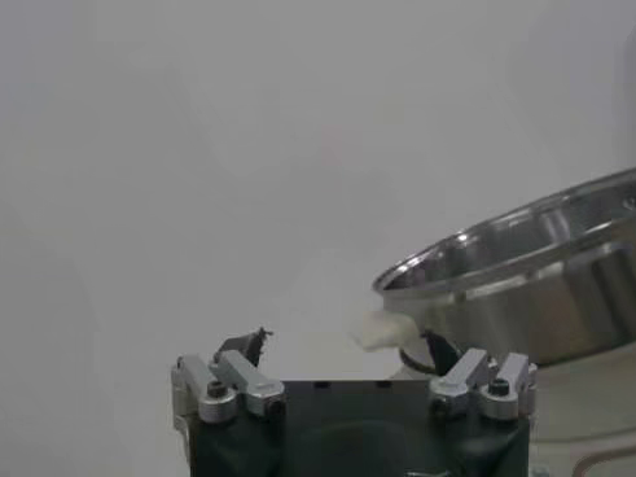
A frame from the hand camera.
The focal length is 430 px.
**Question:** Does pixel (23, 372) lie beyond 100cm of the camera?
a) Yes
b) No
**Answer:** b

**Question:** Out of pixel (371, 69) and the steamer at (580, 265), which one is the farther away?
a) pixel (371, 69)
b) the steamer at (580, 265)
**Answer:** a

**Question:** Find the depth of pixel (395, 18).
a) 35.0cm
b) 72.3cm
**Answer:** b

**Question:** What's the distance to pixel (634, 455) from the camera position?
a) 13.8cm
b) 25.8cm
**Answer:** b

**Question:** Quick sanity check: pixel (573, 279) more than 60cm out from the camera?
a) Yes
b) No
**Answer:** b

